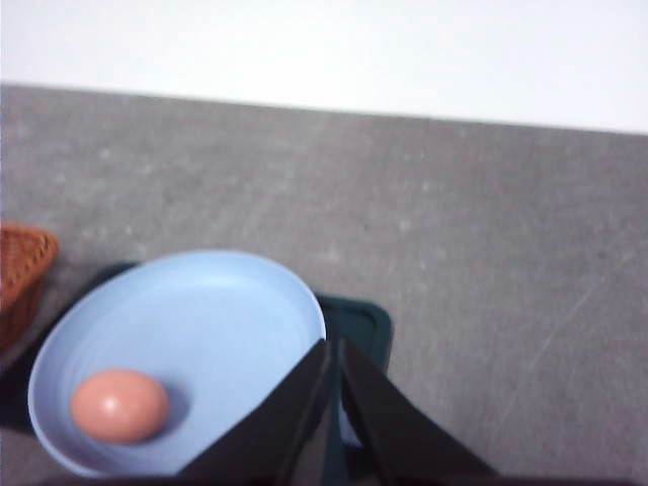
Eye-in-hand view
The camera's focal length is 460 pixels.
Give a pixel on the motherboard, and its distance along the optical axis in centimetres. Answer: not visible
From point (377, 290), how far is point (24, 386)? Report lengths in centimetres. Digits only. Answer: 28.1
